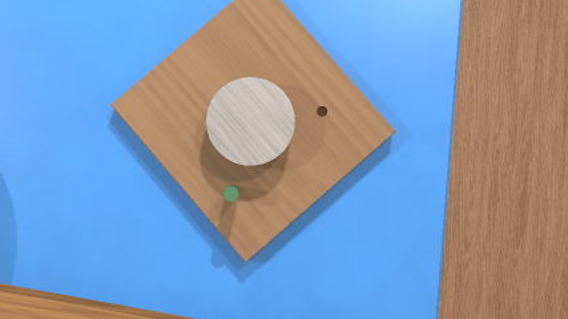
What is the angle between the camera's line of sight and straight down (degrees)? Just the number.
2
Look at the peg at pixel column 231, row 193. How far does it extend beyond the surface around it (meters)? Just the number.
0.021
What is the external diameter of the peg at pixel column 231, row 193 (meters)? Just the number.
0.007
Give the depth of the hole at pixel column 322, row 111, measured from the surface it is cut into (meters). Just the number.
0.009
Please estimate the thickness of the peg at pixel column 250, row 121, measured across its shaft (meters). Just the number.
0.045
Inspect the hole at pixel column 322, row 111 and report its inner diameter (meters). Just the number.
0.006
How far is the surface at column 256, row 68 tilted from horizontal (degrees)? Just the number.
0
